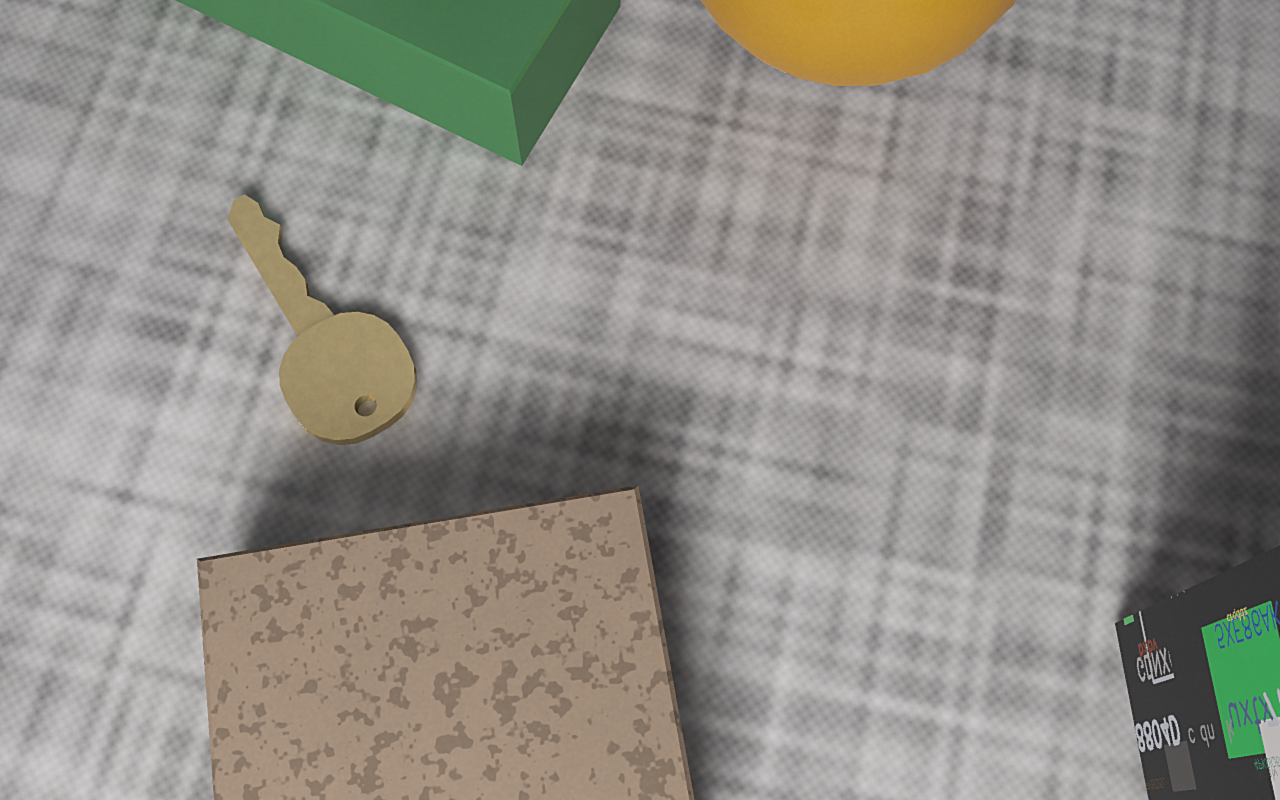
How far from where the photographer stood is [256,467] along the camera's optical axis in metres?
0.24

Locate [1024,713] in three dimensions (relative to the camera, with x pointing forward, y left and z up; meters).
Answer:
(0.230, -0.065, -0.053)

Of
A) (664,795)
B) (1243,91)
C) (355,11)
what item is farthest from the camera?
(1243,91)

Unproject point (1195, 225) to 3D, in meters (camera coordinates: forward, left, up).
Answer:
(0.259, -0.106, 0.033)

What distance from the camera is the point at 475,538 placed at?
21.7cm

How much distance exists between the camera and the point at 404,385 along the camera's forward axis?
24.4 cm

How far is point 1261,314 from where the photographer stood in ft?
0.83

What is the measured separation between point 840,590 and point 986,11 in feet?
0.34

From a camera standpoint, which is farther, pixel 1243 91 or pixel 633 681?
pixel 1243 91

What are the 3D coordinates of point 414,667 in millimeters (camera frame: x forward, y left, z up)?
(210, 35, -41)

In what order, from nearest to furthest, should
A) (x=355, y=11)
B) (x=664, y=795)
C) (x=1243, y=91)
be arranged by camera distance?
(x=664, y=795), (x=355, y=11), (x=1243, y=91)

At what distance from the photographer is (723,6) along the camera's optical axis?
239 mm

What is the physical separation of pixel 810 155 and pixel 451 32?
7.2 centimetres

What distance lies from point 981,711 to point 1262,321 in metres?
0.09

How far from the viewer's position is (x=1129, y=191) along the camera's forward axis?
0.26m

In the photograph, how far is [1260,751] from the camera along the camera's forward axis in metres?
0.18

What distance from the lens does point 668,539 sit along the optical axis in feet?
0.78

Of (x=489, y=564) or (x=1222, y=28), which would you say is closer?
(x=489, y=564)

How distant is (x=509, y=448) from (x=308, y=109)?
0.08m

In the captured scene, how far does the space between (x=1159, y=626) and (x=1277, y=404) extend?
5.9 centimetres

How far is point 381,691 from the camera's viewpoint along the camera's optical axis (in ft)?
0.69

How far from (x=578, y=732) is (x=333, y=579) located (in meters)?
0.05
